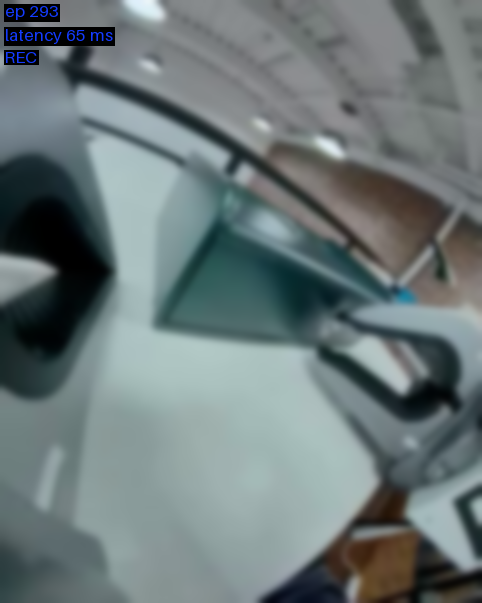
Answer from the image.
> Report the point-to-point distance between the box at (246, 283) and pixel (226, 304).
Taking depth into account, the box at (246, 283) and pixel (226, 304) are 1.7 centimeters apart.
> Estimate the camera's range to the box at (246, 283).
The box at (246, 283) appears at a camera distance of 10.0 centimeters.
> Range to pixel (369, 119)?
The depth of pixel (369, 119) is 163.9 centimeters.
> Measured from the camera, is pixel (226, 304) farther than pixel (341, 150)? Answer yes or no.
no
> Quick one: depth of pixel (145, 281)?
From where the picture was taken, pixel (145, 281) is about 12.5 centimeters away.
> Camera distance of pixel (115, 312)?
From where the picture was taken, pixel (115, 312) is about 9.5 centimeters away.
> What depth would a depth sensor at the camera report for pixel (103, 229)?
As far as I can tell, pixel (103, 229) is 7.9 centimeters from the camera.
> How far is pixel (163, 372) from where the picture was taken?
The estimated depth of pixel (163, 372) from the camera is 9.3 centimeters.
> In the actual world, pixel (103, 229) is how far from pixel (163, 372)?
Straight-line distance, pixel (103, 229) to pixel (163, 372): 7.7 centimeters.
